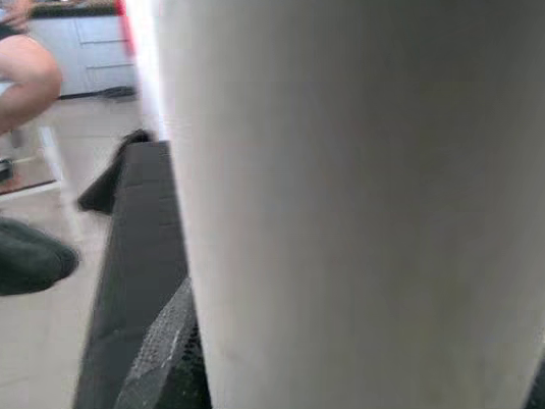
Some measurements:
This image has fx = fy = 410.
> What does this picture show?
It shows a blurry indoor view mostly blocked by a close grey surface, with a tiled floor, white drawers and part of a person visible on the left.
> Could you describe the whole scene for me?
A smooth grey surface fills most of the view, very close to the camera and out of focus. To its left are a long black object and some dark mesh, with a pale tiled floor beyond. In the background are white drawers under a dark countertop and part of a person with a bare leg.
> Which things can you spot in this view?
A large smooth grey surface, a long black padded-looking object, some dark mesh, pale floor tiles, white drawers and part of a person's bare leg.
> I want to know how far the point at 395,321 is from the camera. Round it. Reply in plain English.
The point at 395,321 sits about 5 centimeters away.
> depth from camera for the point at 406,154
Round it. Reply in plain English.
Around 4 centimeters.
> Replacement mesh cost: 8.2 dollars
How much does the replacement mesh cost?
8.2 dollars
